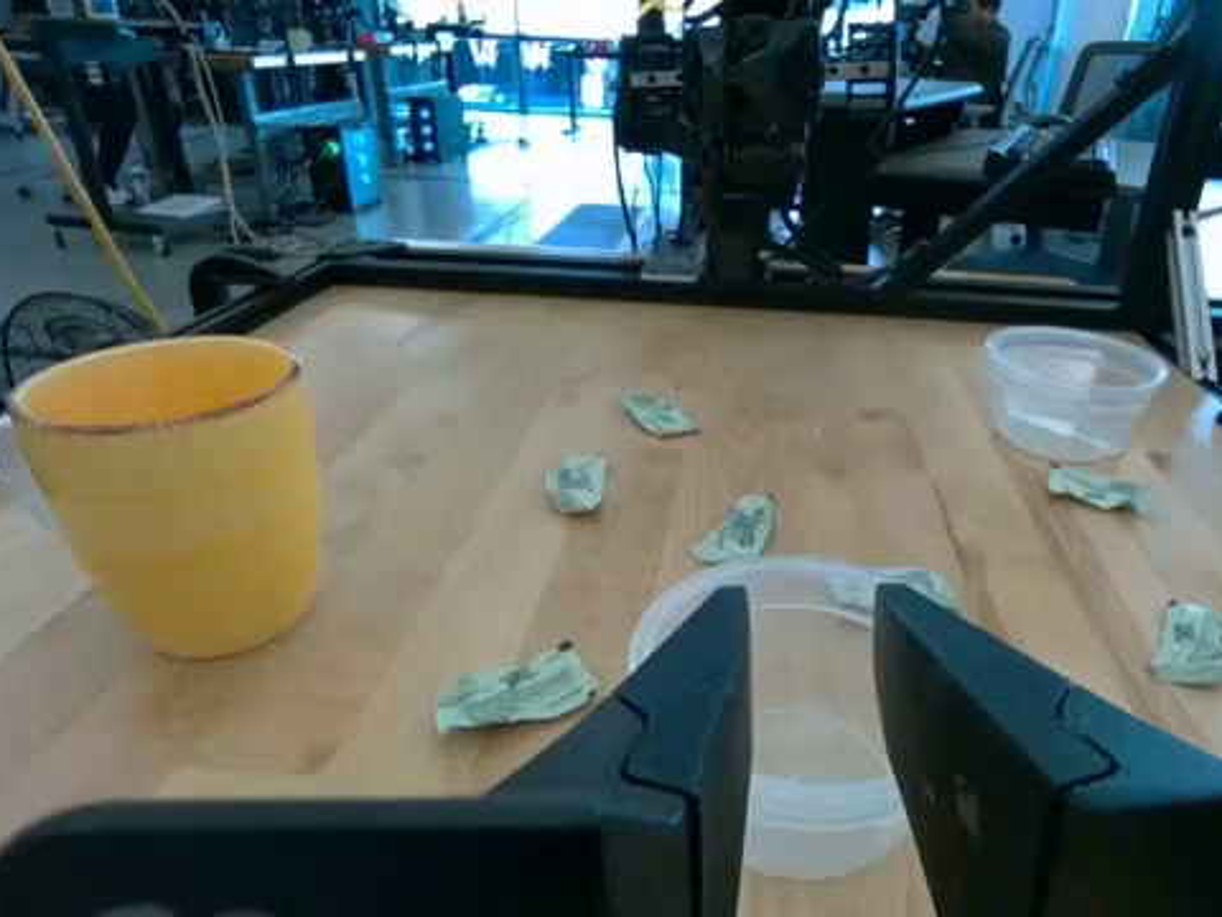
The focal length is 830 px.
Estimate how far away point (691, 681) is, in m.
0.077
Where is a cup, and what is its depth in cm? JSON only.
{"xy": [148, 441], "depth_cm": 25.4}
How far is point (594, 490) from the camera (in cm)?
43.1
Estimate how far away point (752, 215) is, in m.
0.717
